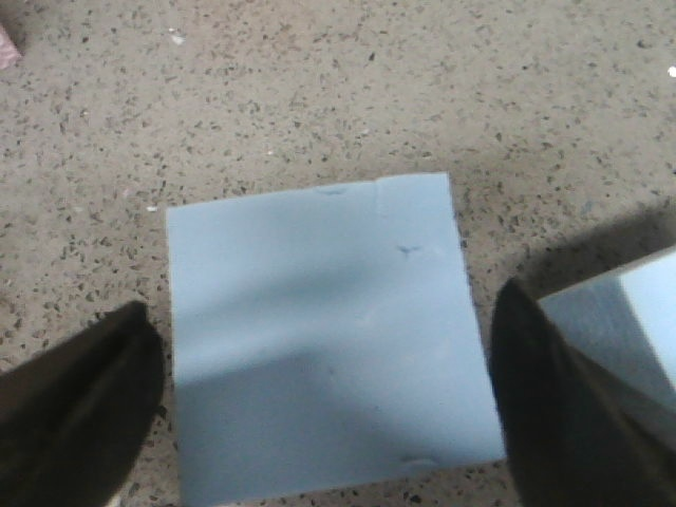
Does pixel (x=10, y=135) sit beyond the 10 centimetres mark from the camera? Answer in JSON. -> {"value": true}
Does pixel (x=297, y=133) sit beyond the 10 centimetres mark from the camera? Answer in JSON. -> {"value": true}
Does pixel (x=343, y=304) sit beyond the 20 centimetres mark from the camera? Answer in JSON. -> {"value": false}
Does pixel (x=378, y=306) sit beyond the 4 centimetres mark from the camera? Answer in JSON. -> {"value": true}
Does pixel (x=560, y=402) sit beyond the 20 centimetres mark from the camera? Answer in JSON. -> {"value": false}
